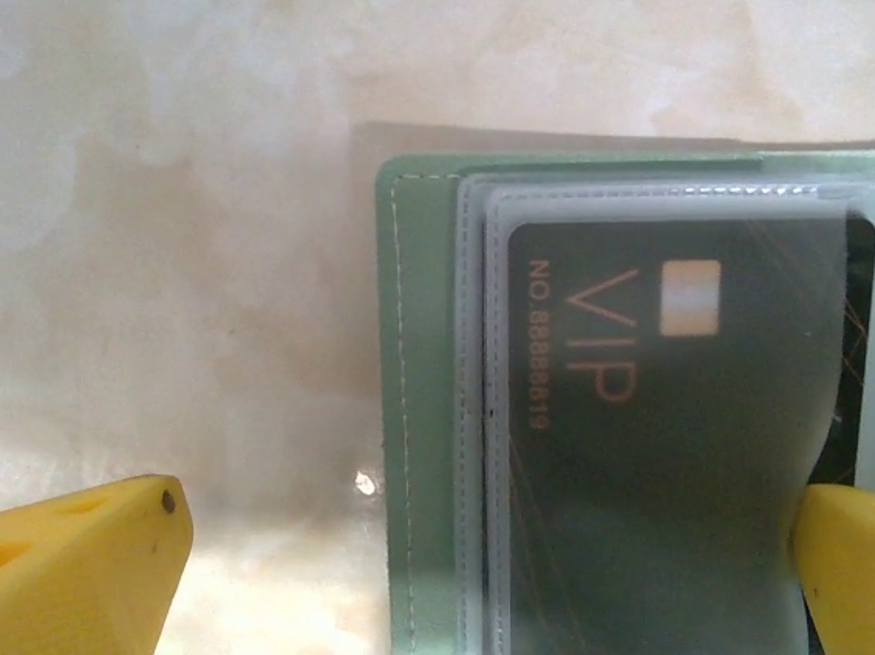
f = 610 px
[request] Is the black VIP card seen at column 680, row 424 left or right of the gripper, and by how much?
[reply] Right by 1.1 in.
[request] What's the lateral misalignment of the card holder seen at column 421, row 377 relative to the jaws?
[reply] Left by 0.4 in.
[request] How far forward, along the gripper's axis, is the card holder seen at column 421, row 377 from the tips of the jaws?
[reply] 0.3 in.
